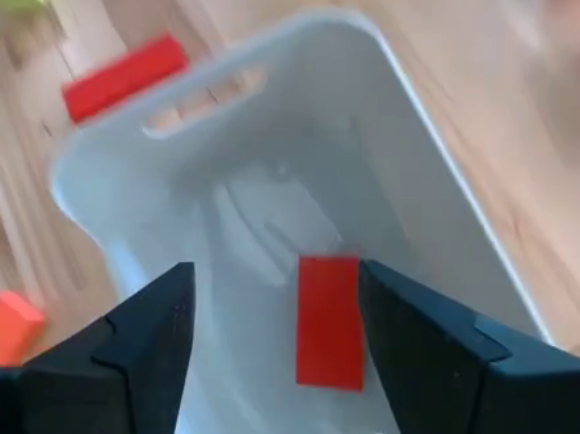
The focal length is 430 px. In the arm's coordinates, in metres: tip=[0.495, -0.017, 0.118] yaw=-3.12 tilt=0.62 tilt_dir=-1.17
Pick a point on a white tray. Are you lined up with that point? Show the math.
White tray: at (429, 180)
Going straight down, the gripper lands at: (316, 288)
Offset right in the picture ≈ 0.048 m
Offset up in the picture ≈ 0.039 m
Picture right, in the arm's axes = (cos(yaw), sin(yaw)) = (cos(-3.12), sin(-3.12)) = (-1.000, -0.022)
Picture up, in the arm's axes = (-sin(yaw), cos(yaw)) = (0.022, -1.000)
Move = offset right × picture right + offset up × picture up = 0.048 × (-1.000, -0.022) + 0.039 × (0.022, -1.000) = (-0.047, -0.040) m
New position = tip + move = (0.495, -0.017) + (-0.047, -0.040) = (0.448, -0.057) m
Distance to move = √((-0.047)² + (-0.040)²) = 0.062 m
Lined up (within 0.02 m)? 0.062 ≥ 0.02, so no
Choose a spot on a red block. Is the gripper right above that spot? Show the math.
Red block: at (331, 323)
Going straight down, the gripper lands at: (316, 288)
Offset right in the picture ≈ 0.007 m
Offset up in the picture ≈ -0.016 m
Picture right, in the arm's axes = (cos(yaw), sin(yaw)) = (cos(-3.12), sin(-3.12)) = (-1.000, -0.022)
Picture up, in the arm's axes = (-sin(yaw), cos(yaw)) = (0.022, -1.000)
Move = offset right × picture right + offset up × picture up = 0.007 × (-1.000, -0.022) + (-0.016) × (0.022, -1.000) = (-0.007, 0.016) m
New position = tip + move = (0.495, -0.017) + (-0.007, 0.016) = (0.488, -0.001) m
Distance to move = √((-0.007)² + 0.016²) = 0.017 m
Lined up (within 0.02 m)? 0.017 < 0.02, so yes
